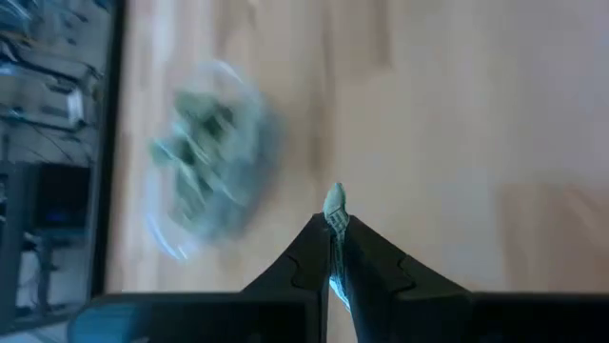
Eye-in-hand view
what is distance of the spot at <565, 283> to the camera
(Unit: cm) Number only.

12.7

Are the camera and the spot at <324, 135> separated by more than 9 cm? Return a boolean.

true

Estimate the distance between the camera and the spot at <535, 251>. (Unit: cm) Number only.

13.4

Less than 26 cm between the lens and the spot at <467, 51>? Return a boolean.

true

